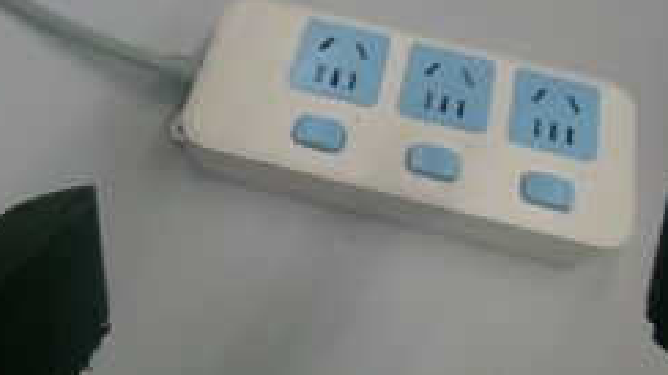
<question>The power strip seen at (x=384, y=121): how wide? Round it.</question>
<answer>The width of the power strip seen at (x=384, y=121) is 7 cm.</answer>
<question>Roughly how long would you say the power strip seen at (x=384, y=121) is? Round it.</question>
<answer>From one end to the other, the power strip seen at (x=384, y=121) is roughly 16 cm.</answer>
